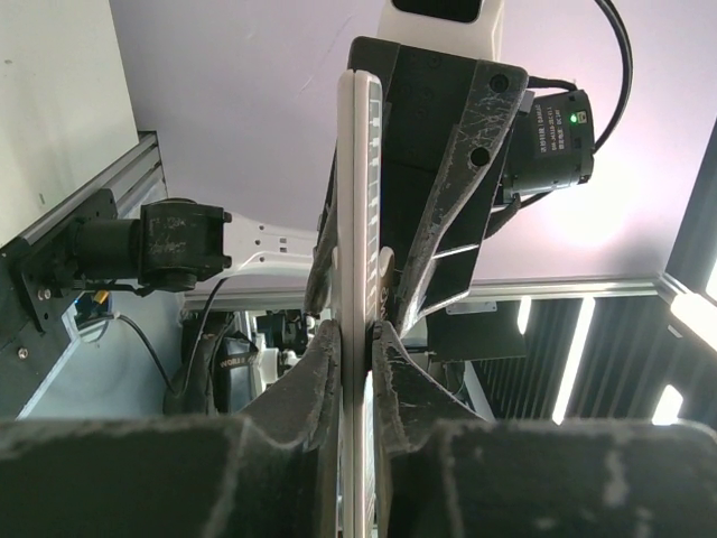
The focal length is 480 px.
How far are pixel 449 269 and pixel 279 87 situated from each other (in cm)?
59.6

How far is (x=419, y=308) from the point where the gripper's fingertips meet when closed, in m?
0.044

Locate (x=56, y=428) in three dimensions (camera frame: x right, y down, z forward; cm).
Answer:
(-2.2, 1.1, 3.4)

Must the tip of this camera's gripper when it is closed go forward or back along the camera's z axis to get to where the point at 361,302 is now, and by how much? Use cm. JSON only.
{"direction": "back", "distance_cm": 2.2}

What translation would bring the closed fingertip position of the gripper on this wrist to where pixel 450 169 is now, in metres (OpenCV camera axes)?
(0.037, -0.057, 0.040)

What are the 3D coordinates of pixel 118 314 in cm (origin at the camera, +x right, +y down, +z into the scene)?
(-28.8, 5.4, 57.8)

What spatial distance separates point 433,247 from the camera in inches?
6.85

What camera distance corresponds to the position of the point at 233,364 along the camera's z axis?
0.857 m

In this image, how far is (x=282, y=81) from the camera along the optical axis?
72.3 cm

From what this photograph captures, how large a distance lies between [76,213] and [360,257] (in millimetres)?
467

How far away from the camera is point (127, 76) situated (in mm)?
705

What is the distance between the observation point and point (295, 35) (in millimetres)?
693

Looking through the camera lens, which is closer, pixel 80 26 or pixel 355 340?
pixel 355 340

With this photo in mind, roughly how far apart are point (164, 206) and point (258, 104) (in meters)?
0.334

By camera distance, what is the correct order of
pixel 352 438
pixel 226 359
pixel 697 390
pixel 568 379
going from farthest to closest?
pixel 568 379, pixel 697 390, pixel 226 359, pixel 352 438

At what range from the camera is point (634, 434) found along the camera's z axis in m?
0.033

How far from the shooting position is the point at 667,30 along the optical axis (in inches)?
28.14

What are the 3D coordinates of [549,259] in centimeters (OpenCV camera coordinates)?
(36.2, -1.8, 90.7)

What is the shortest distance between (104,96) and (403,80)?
0.515 metres

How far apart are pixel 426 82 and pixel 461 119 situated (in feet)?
0.079

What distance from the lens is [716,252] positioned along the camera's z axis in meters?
2.342

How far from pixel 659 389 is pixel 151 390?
307.2cm

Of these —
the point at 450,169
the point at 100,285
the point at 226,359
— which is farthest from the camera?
the point at 226,359

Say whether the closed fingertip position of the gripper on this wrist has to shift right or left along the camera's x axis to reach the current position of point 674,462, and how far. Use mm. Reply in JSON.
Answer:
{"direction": "right", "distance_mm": 22}

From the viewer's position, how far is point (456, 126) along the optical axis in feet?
0.661

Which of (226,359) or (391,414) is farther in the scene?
(226,359)

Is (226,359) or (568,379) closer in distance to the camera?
(226,359)
